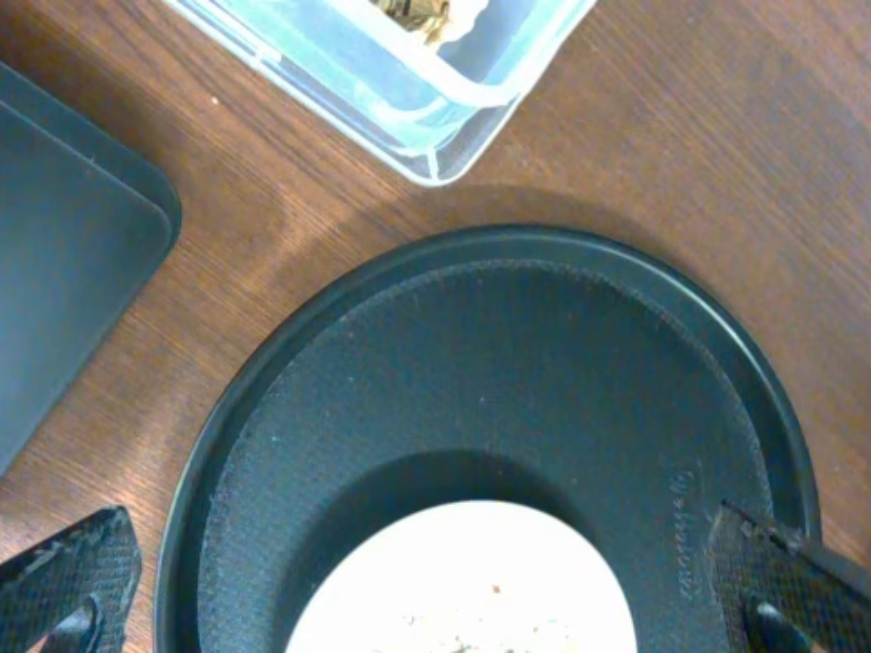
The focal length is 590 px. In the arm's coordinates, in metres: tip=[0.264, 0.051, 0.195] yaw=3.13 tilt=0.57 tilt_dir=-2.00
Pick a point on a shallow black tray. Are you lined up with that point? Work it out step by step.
Shallow black tray: pixel (512, 369)
Spot straight below the gripper: (320, 418)
Gap right in the image ≈ 0.103 m
Gap up in the image ≈ 0.025 m
Image right, in the arm's axes = (cos(yaw), sin(yaw)) = (cos(3.13), sin(3.13)) = (-1.000, 0.012)
Image up, in the arm's axes = (-sin(yaw), cos(yaw)) = (-0.012, -1.000)
Move = gap right × image right + gap up × image up = 0.103 × (-1.000, 0.012) + 0.025 × (-0.012, -1.000) = (-0.103, -0.024) m
New position = tip + move = (0.264, 0.051) + (-0.103, -0.024) = (0.161, 0.027) m
Length of the move = √((-0.103)² + (-0.024)²) = 0.106 m
Lined up (within 0.02 m)? 0.106 ≥ 0.02, so no
